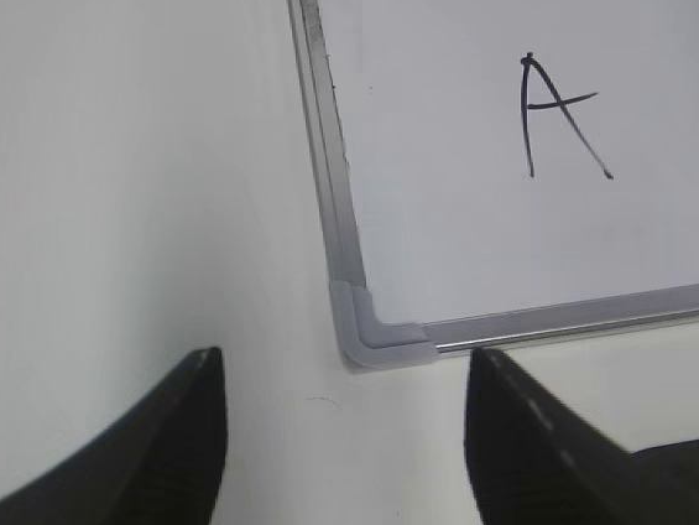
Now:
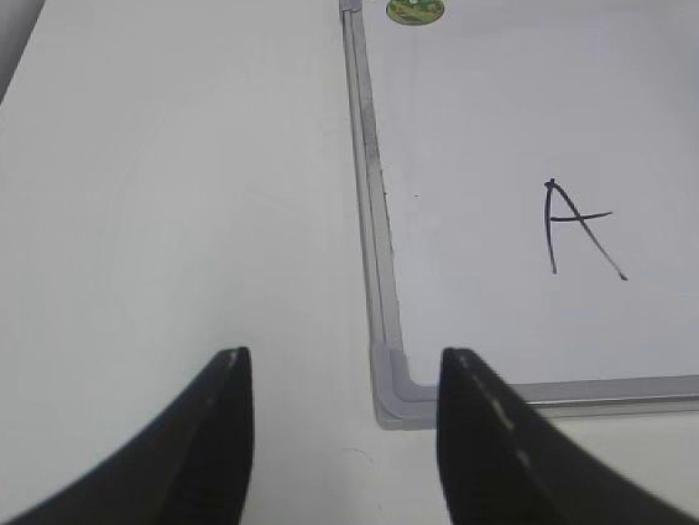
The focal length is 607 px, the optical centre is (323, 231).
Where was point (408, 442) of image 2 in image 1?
[379, 386]
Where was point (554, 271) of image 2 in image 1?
[532, 173]
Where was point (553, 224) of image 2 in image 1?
[530, 113]
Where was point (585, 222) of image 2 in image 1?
[567, 108]
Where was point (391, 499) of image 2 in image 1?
[363, 452]
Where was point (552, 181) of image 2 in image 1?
[529, 56]
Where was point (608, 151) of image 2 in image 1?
[594, 11]
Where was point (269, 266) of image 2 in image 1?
[205, 193]
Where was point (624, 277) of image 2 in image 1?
[609, 176]
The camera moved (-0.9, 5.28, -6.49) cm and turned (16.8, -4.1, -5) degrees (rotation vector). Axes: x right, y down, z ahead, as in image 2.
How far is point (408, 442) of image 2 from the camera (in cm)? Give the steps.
In image 1: (379, 386)
Lens distortion: small
Corrected for the turn = (379, 386) rotated by (-16.8, 4.1, 5) degrees = (410, 607)
Shift in y = 607 - 442 = 165 px
Pixels from centre = 607 - 231 = 376 px
Depth = (focal length * move down - pixels from centre * move ahead) / shift = (607 * 5.28 - 376 * (-6.49)) / 165 = (3204.96 - (-2440.24)) / 165 = 5645.2 / 165 = 34.2 cm
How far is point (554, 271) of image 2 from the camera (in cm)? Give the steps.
In image 1: (532, 173)
Lens distortion: small
Corrected for the turn = (532, 173) rotated by (-16.8, 4.1, 5) degrees = (583, 375)
Shift in y = 375 - 271 = 104 px
Pixels from centre = 375 - 231 = 144 px
Depth = (focal length * move down - pixels from centre * move ahead) / shift = (607 * 5.28 - 144 * (-6.49)) / 104 = (3204.96 - (-934.56)) / 104 = 4139.52 / 104 = 39.8 cm
